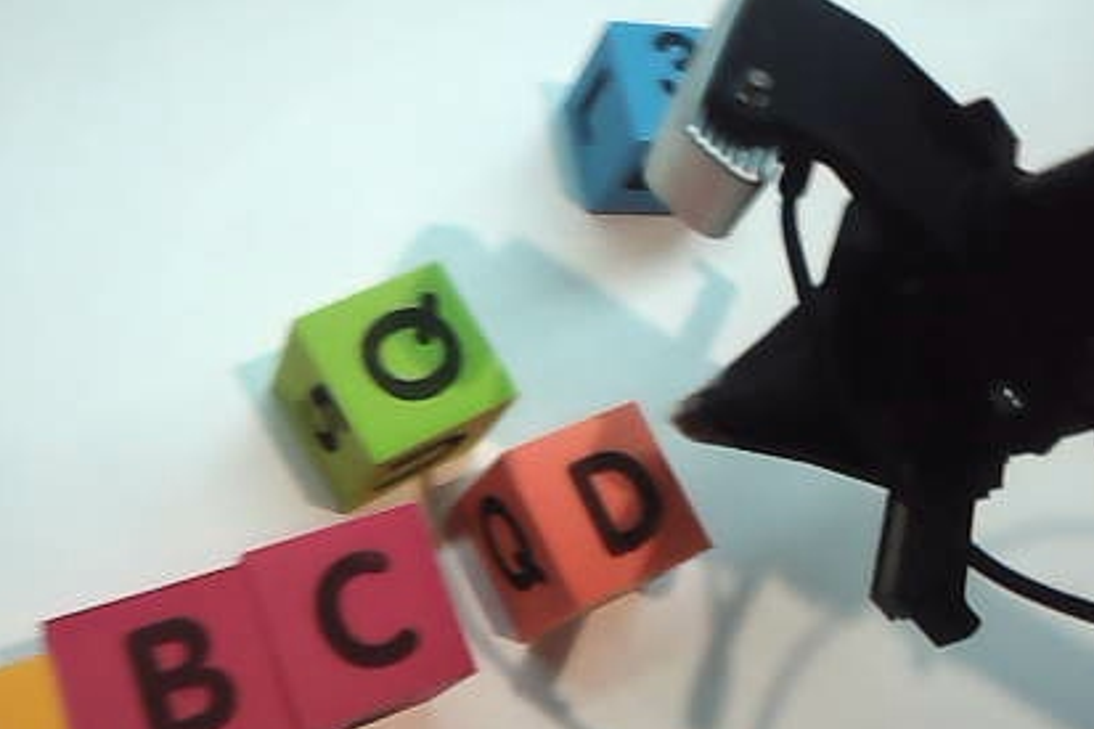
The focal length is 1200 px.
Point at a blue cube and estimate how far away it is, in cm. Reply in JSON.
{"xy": [615, 107], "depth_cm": 43.1}
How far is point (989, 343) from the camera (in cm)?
27.0
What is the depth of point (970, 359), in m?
0.27
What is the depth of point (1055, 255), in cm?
25.9
